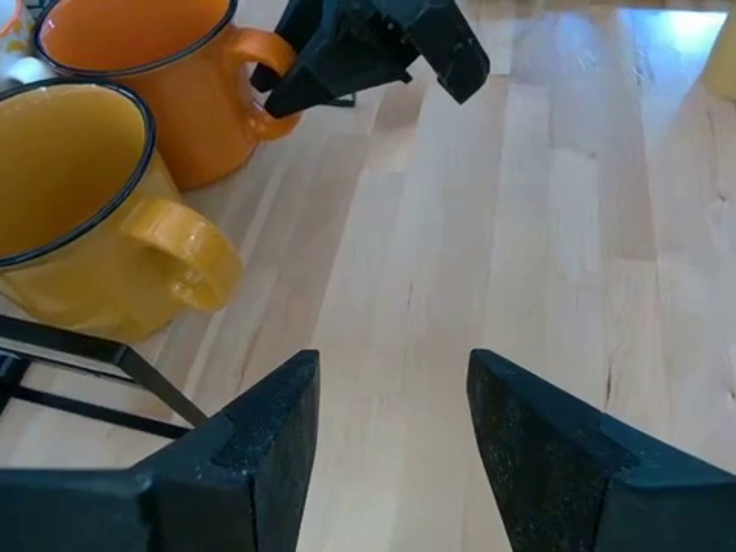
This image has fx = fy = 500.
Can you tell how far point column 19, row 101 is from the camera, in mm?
Maybe 226 millimetres.
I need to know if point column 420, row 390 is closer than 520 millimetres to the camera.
yes
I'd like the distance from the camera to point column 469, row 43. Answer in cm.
The camera is 22 centimetres from point column 469, row 43.
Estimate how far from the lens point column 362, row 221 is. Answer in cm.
About 48 centimetres from the camera.
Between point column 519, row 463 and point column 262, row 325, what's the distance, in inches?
Just about 14 inches.
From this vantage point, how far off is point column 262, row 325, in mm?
About 429 millimetres from the camera.
